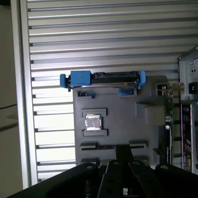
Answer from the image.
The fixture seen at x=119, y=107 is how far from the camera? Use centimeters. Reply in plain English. The distance from the camera to the fixture seen at x=119, y=107 is 36.7 cm.
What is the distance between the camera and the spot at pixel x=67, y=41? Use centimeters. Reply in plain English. Measured from the camera, the spot at pixel x=67, y=41 is 38.4 cm away.
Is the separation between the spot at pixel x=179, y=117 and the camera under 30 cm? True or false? false
